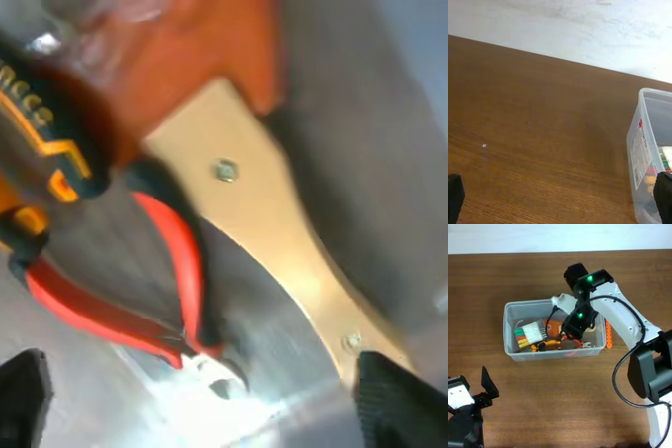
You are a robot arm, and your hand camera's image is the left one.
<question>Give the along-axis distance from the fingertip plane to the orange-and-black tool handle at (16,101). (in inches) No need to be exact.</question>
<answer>Approx. 2 in.</answer>
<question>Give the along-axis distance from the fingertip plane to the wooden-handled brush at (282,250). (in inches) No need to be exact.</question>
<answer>Approx. 2 in.</answer>
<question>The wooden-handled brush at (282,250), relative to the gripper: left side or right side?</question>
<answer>Right.</answer>
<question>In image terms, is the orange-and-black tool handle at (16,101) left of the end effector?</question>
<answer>Yes.</answer>
